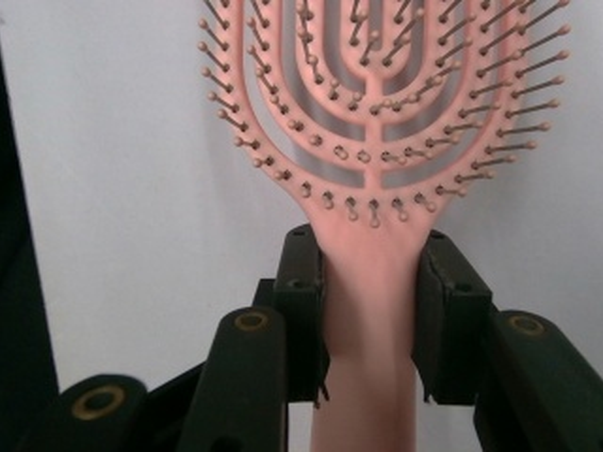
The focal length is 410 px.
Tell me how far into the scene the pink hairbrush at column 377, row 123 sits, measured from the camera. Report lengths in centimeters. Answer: 7.9 centimeters from the camera.
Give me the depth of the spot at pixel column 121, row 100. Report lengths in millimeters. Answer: Approximately 131 millimeters.
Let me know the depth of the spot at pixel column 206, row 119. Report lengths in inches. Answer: Somewhere near 5.1 inches.
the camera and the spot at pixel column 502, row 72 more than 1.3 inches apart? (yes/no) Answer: yes
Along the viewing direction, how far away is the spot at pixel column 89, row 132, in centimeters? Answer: Somewhere near 13.2 centimeters.
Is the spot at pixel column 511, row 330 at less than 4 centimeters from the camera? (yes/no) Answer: no
